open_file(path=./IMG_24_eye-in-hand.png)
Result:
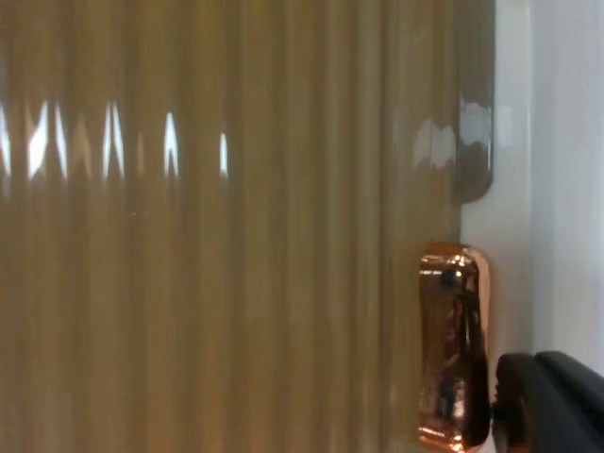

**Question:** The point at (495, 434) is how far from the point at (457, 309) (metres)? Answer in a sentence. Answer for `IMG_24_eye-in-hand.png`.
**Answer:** As the crow flies, the point at (457, 309) to the point at (495, 434) is 0.026 m.

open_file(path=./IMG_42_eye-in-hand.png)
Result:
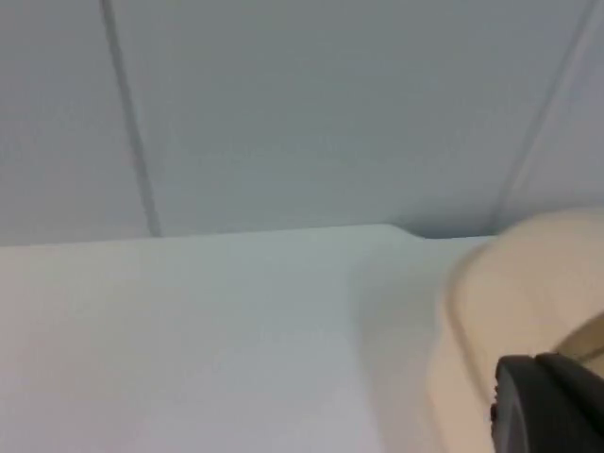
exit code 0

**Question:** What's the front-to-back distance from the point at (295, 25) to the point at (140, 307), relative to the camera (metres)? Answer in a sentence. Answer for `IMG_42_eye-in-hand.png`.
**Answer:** The point at (140, 307) sits deeper in the scene than the point at (295, 25), by 0.115 m.

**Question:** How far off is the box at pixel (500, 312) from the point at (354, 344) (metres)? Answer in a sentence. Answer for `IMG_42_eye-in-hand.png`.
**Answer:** Measured point to point, the point at (354, 344) and the box at pixel (500, 312) are 0.205 m apart.

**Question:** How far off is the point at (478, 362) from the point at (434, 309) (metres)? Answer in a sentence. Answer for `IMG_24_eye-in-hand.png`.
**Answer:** Measured in 3D, the distance from the point at (434, 309) to the point at (478, 362) is 0.014 m.

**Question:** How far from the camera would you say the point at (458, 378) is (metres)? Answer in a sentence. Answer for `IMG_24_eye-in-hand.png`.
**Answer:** The picture puts the point at (458, 378) at a depth of 0.123 m.

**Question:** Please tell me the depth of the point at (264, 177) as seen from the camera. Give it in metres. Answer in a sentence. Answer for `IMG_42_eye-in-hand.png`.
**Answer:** Seen from the camera, the point at (264, 177) lies at a depth of 0.614 m.

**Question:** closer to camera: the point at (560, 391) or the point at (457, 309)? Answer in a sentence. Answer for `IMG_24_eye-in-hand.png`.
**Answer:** Between the point at (560, 391) and the point at (457, 309), the one that comes first in depth is the point at (560, 391).

